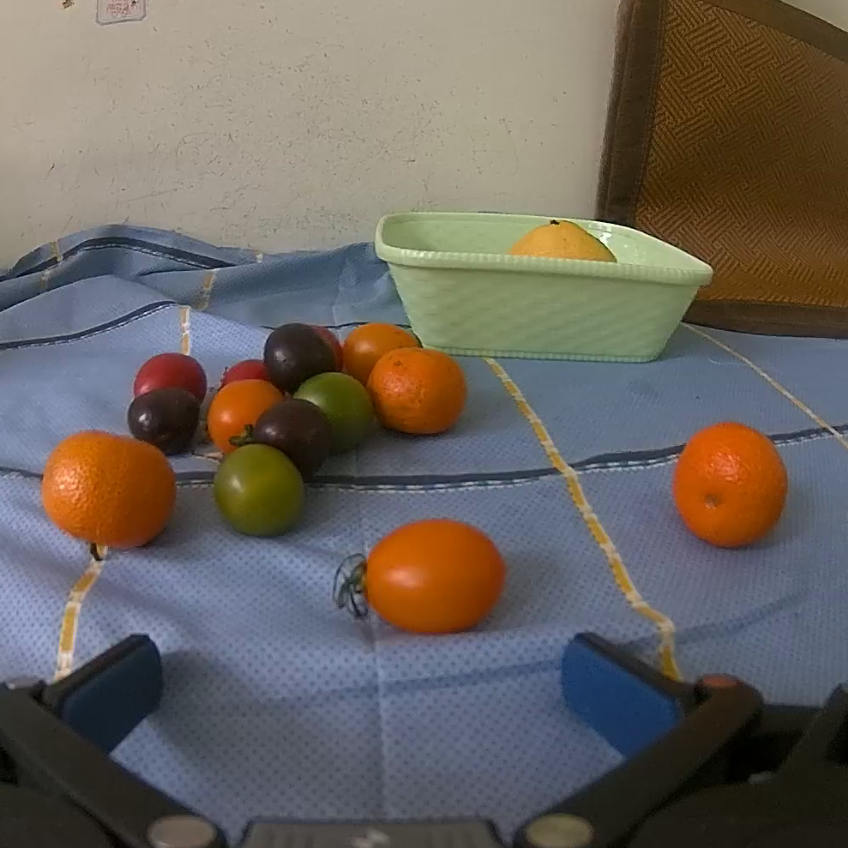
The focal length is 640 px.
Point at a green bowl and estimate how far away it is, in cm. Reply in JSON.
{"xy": [535, 308], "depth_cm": 28.6}
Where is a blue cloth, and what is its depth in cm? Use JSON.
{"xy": [741, 385], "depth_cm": 28.3}
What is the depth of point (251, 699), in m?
0.14
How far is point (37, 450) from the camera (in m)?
0.24
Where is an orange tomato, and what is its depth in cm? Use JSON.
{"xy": [434, 576], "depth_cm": 14.9}
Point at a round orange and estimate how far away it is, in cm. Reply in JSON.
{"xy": [730, 484], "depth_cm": 16.8}
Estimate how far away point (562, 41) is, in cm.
36.7
